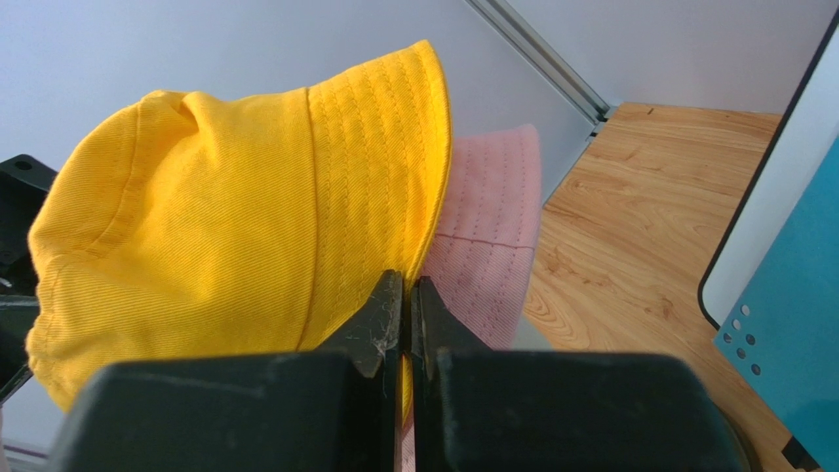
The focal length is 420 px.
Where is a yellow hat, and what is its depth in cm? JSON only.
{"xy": [234, 210], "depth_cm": 14.3}
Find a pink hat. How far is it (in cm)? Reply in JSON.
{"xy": [479, 261], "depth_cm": 15.2}
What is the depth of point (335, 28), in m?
0.61
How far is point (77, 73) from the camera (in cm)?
54.6
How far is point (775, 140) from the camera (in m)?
0.31
